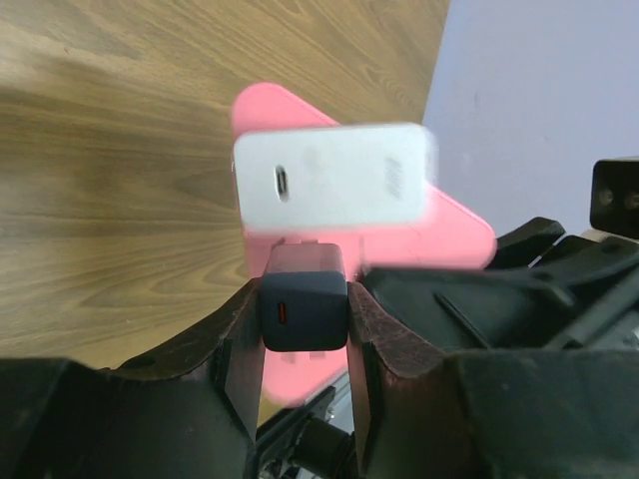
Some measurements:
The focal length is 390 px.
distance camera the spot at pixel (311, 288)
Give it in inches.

4.8 in or so.

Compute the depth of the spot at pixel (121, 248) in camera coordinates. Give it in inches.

Depth: 8.4 in.

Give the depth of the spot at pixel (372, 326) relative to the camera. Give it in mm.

The spot at pixel (372, 326) sits about 97 mm away.

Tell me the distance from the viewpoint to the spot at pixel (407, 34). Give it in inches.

The depth is 20.3 in.

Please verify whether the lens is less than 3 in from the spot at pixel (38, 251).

No.

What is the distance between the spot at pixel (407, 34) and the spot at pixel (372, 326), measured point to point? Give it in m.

They're about 0.525 m apart.

